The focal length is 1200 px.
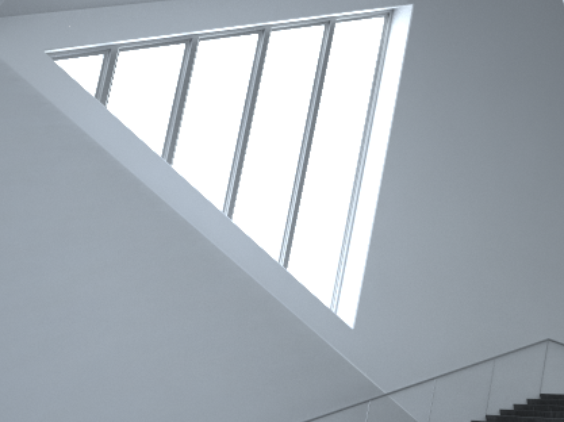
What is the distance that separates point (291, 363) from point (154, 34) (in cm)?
551

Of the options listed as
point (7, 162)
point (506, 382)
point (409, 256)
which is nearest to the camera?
point (7, 162)

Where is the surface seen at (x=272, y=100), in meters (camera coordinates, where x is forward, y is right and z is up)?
(19.98, -0.14, 1.80)

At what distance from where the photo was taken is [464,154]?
2199 cm

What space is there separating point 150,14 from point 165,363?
5057 millimetres

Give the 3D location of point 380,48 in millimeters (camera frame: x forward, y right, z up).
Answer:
(21532, 1770, 2893)

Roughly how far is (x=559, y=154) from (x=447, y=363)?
5.21 metres

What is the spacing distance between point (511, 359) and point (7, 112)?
10941 mm

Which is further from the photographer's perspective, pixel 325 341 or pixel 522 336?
pixel 522 336

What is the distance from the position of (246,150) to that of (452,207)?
435 centimetres

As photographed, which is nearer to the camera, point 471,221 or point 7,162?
point 7,162

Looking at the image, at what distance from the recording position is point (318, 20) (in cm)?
2054

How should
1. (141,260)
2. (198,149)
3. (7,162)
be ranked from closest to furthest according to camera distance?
(7,162) < (141,260) < (198,149)

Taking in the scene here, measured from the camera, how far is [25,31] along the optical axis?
1661 cm

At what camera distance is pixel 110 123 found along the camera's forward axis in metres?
17.3

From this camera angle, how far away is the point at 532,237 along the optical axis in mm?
23140

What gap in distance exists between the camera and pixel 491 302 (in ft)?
73.2

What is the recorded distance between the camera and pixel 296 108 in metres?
20.3

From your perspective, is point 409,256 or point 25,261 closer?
point 25,261

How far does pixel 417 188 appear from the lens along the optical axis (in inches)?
834

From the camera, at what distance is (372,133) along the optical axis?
2115cm

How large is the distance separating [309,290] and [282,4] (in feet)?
15.0

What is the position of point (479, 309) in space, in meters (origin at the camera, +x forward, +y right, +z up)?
(22.09, 3.68, -1.82)
